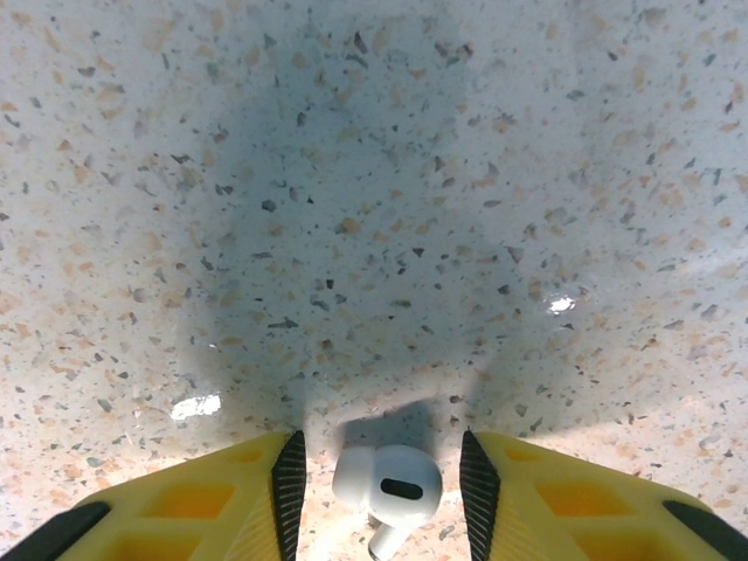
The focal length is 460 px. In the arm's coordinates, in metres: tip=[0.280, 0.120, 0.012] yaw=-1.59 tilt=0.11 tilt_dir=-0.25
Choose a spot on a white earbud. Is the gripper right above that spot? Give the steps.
White earbud: pixel (388, 482)
Where the gripper would land: (382, 455)
Gap right in the image: about 0.001 m
Gap up in the image: about -0.001 m
Image right, in the arm's axes = (cos(yaw), sin(yaw)) = (cos(-1.59), sin(-1.59)) = (-0.019, -1.000)
Image up, in the arm's axes = (-sin(yaw), cos(yaw)) = (1.000, -0.019)
Move = gap right * image right + gap up * image up = 0.001 * (-0.019, -1.000) + (-0.001) * (1.000, -0.019) = (-0.001, -0.001) m
New position = tip + move = (0.280, 0.120) + (-0.001, -0.001) = (0.279, 0.119) m
Length of the move = sqrt((-0.001)^2 + (-0.001)^2) = 0.001 m
Lined up (within 0.02 m)? 0.001 < 0.02, so yes
